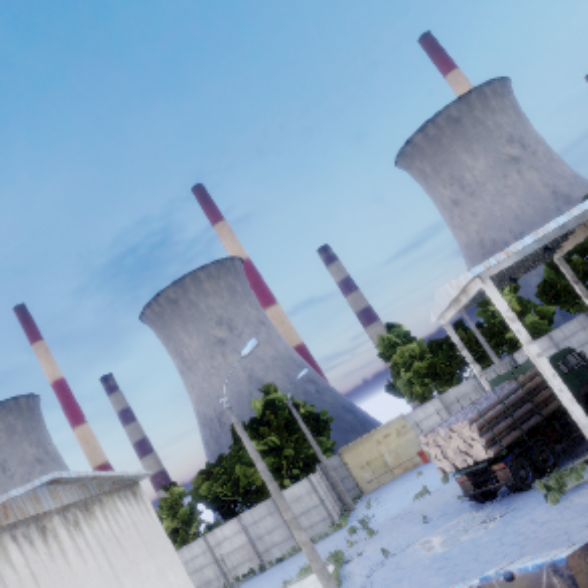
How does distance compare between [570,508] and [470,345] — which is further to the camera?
[470,345]

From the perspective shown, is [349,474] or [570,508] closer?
[570,508]

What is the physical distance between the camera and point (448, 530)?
1058 inches

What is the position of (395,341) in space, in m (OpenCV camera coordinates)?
(9.57, 5.08, 67.35)

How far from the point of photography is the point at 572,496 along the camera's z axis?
22.8 meters

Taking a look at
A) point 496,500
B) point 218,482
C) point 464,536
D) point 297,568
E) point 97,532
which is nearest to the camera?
point 97,532

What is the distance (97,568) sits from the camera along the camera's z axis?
19720mm

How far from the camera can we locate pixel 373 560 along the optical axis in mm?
28386

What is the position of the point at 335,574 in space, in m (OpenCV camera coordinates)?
(1.59, 12.50, 28.33)

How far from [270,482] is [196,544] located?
2124cm

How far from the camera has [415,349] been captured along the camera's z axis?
59707 mm

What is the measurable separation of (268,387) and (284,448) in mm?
10943

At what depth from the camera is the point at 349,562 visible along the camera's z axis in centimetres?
3046

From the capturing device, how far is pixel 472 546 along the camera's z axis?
75.5ft

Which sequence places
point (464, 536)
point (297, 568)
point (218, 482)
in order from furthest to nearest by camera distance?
point (218, 482), point (297, 568), point (464, 536)

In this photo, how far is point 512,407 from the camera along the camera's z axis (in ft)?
91.5

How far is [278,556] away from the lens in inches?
1655

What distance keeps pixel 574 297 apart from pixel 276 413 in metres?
24.8

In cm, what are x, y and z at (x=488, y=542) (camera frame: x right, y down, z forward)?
(631, 849, 2252)

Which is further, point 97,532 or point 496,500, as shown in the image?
point 496,500

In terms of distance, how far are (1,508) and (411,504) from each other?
25.2 m

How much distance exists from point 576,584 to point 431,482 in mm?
32765

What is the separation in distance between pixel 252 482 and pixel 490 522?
25.6 metres
